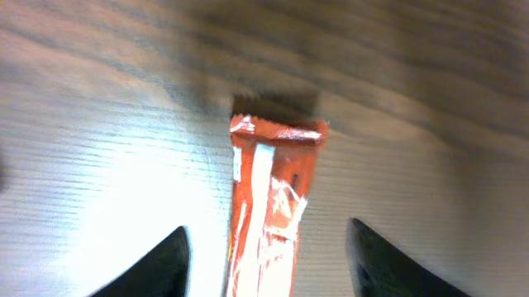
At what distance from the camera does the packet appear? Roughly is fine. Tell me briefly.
I'd estimate 0.14 m.
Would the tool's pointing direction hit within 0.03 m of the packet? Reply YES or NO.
YES
